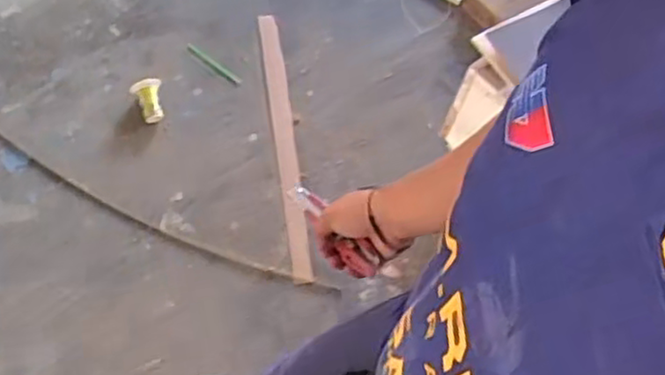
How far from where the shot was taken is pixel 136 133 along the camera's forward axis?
151.9cm

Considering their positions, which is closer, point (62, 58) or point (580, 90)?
point (580, 90)

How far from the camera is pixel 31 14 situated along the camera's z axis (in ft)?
5.351

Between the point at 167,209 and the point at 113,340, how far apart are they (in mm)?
297

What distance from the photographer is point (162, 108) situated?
1.533 m

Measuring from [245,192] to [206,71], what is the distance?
32.1cm

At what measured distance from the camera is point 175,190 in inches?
58.22

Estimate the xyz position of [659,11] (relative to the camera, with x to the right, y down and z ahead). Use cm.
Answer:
(11.4, -6.2, 25.8)

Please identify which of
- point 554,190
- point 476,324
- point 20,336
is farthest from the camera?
point 20,336

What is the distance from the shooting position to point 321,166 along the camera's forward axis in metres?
1.536

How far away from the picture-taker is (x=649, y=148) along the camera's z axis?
234 mm

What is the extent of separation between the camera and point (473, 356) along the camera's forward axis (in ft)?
1.075

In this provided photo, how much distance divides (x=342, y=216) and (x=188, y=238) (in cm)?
80.9

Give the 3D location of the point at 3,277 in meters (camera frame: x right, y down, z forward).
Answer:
(-0.685, 0.187, 1.363)

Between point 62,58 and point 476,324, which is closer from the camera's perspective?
point 476,324

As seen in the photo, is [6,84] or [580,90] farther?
[6,84]

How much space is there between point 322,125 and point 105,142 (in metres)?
0.496

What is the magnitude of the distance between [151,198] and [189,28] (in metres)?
0.446

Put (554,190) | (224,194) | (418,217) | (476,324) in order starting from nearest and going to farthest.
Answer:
(554,190), (476,324), (418,217), (224,194)

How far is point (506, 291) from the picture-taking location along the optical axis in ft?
0.985

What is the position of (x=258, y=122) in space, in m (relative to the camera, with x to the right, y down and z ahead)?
(-0.171, -0.150, 1.568)

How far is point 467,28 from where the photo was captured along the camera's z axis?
65.30 inches

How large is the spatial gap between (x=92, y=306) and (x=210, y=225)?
0.299m
